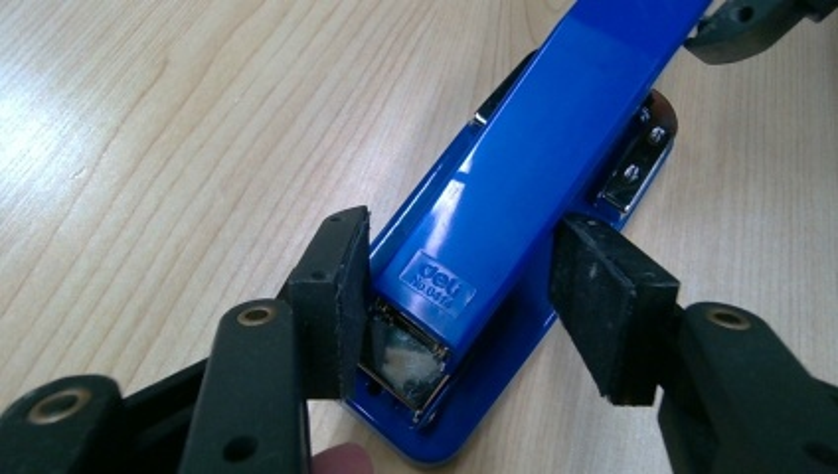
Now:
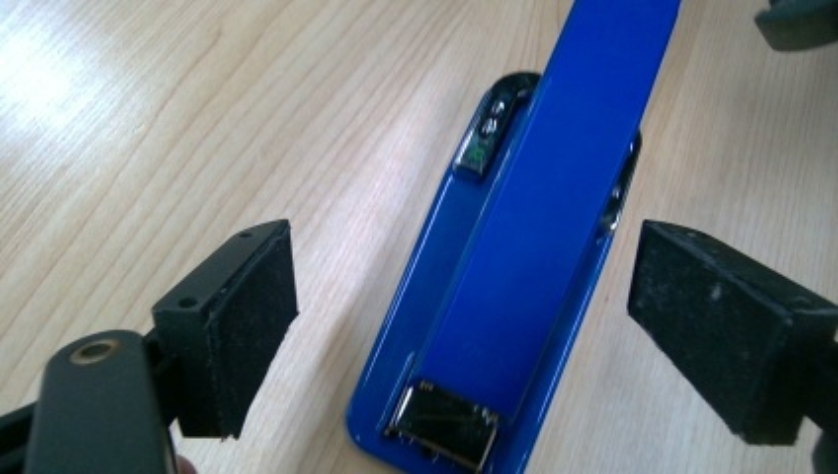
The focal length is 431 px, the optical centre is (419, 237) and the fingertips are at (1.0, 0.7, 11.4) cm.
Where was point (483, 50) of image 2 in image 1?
[452, 56]
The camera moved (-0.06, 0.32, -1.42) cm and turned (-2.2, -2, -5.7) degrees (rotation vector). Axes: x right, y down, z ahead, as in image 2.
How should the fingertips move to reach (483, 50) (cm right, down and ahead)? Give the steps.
Same point in image 1: (452, 56)
Lens distortion: small, but there's too little parallax to triangulate reliably
Estimated depth: about 17.2 cm
Right of the camera = (x - centre x) * depth / focal length = (483 - 419) * 17.2 / 431 = 2.6 cm
Down from the camera = (y - centre y) * depth / focal length = (50 - 237) * 17.2 / 431 = -7.5 cm
Offset = (right, down, depth) - fingertips = (2.6, -7.5, 17.2) - (1.0, 0.7, 11.4) = (1.6, -8.2, 5.8) cm
Between the fingers? no
